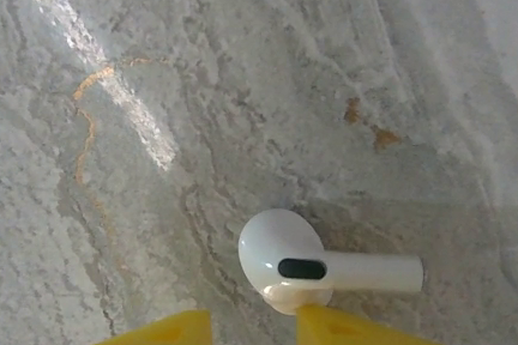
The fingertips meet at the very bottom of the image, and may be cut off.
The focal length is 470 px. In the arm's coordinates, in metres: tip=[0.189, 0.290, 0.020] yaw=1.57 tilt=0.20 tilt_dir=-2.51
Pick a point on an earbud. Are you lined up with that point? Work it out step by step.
Earbud: pixel (287, 262)
Going straight down, the gripper lands at: (259, 307)
Gap right in the picture ≈ 0.006 m
Gap up in the picture ≈ 0.016 m
Picture right, in the arm's axes = (cos(yaw), sin(yaw)) = (cos(1.57), sin(1.57)) = (0.001, 1.000)
Picture up, in the arm's axes = (-sin(yaw), cos(yaw)) = (-1.000, 0.001)
Move = gap right × picture right + gap up × picture up = 0.006 × (0.001, 1.000) + 0.016 × (-1.000, 0.001) = (-0.016, 0.006) m
Goal = tip + move = (0.189, 0.290) + (-0.016, 0.006) = (0.173, 0.296) m
Length of the move = √((-0.016)² + 0.006²) = 0.017 m
Lined up (within 0.02 m)? 0.017 < 0.02, so yes
